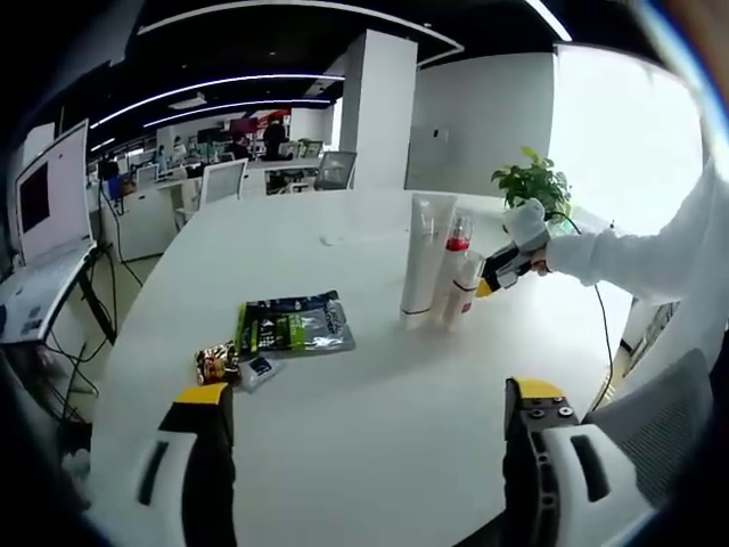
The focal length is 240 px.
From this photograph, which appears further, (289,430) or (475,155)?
(475,155)

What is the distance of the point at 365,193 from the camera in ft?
3.518

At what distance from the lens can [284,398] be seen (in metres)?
0.223

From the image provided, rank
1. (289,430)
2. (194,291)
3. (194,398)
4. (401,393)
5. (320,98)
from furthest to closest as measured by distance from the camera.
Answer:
(320,98)
(194,291)
(401,393)
(289,430)
(194,398)

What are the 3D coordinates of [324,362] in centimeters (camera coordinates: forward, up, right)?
(27.2, -10.7, -5.4)

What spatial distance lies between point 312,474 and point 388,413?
102 mm

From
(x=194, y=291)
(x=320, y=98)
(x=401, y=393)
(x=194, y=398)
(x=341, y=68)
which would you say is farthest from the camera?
(x=320, y=98)

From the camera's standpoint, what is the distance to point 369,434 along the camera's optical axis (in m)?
0.196

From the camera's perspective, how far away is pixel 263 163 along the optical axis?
7.936ft

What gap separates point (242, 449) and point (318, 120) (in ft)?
17.891

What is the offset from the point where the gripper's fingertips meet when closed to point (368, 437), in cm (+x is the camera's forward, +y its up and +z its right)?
(7.0, -10.8, 0.2)

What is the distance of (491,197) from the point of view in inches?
56.44

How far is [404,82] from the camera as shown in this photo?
232.8cm

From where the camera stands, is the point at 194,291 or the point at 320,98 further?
the point at 320,98

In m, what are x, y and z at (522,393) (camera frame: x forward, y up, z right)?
(0.081, -0.054, 0.068)

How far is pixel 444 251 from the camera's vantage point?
28.8 centimetres

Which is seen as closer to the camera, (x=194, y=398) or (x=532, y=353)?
(x=194, y=398)

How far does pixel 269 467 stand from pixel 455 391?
21.5 cm

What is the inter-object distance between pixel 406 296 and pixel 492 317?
17.5 centimetres

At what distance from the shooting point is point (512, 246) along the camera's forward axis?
15.20 inches

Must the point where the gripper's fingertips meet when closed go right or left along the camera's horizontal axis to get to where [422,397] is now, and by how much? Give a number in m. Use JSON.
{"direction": "right", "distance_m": 0.062}

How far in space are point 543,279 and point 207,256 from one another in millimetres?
824

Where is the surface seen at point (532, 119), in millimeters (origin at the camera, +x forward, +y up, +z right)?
(1758, 1688, 1793)

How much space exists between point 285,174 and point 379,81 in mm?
1668

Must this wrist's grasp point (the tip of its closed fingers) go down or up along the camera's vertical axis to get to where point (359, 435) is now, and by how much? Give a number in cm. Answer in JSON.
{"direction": "down", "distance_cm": 10.7}

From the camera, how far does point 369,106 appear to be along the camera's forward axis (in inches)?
93.51

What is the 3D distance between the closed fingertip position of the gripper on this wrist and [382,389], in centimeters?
14.6
